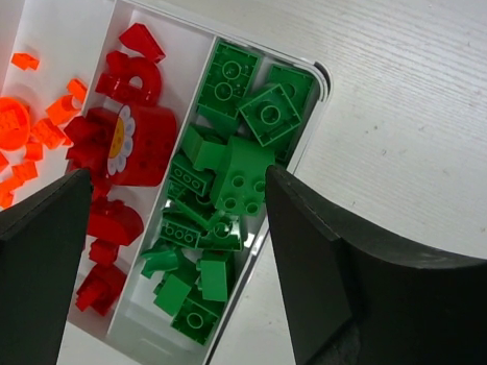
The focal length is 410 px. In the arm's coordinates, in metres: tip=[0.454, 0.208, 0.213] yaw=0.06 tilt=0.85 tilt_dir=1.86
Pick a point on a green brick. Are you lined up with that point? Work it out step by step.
Green brick: pixel (269, 114)
Going straight down, the gripper lands at: (235, 140)
Error right in the picture ≈ 0.021 m
Error up in the picture ≈ 0.018 m
Picture right, in the arm's axes = (cos(yaw), sin(yaw)) = (cos(0.06), sin(0.06)) = (0.998, 0.060)
Picture up, in the arm's axes = (-sin(yaw), cos(yaw)) = (-0.060, 0.998)
Move = error right × picture right + error up × picture up = 0.021 × (0.998, 0.060) + 0.018 × (-0.060, 0.998) = (0.020, 0.019) m
New position = tip + move = (0.454, 0.208) + (0.020, 0.019) = (0.474, 0.227) m
Distance to move = √(0.020² + 0.019²) = 0.028 m
Lined up (within 0.02 m)? 0.028 ≥ 0.02, so no
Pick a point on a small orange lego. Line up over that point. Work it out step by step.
Small orange lego: pixel (21, 59)
Going straight down, the gripper lands at: (235, 140)
Error right in the picture ≈ -0.187 m
Error up in the picture ≈ 0.064 m
Picture right, in the arm's axes = (cos(yaw), sin(yaw)) = (cos(0.06), sin(0.06)) = (0.998, 0.060)
Picture up, in the arm's axes = (-sin(yaw), cos(yaw)) = (-0.060, 0.998)
Move = error right × picture right + error up × picture up = -0.187 × (0.998, 0.060) + 0.064 × (-0.060, 0.998) = (-0.190, 0.053) m
New position = tip + move = (0.454, 0.208) + (-0.190, 0.053) = (0.264, 0.261) m
Distance to move = √((-0.190)² + 0.053²) = 0.197 m
Lined up before the move (within 0.02 m)? 0.197 ≥ 0.02, so no
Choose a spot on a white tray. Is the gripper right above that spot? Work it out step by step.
White tray: pixel (61, 18)
Going straight down, the gripper lands at: (235, 140)
Error right in the picture ≈ -0.154 m
Error up in the picture ≈ 0.099 m
Picture right, in the arm's axes = (cos(yaw), sin(yaw)) = (cos(0.06), sin(0.06)) = (0.998, 0.060)
Picture up, in the arm's axes = (-sin(yaw), cos(yaw)) = (-0.060, 0.998)
Move = error right × picture right + error up × picture up = -0.154 × (0.998, 0.060) + 0.099 × (-0.060, 0.998) = (-0.160, 0.090) m
New position = tip + move = (0.454, 0.208) + (-0.160, 0.090) = (0.294, 0.298) m
Distance to move = √((-0.160)² + 0.090²) = 0.184 m
Lined up (within 0.02 m)? 0.184 ≥ 0.02, so no
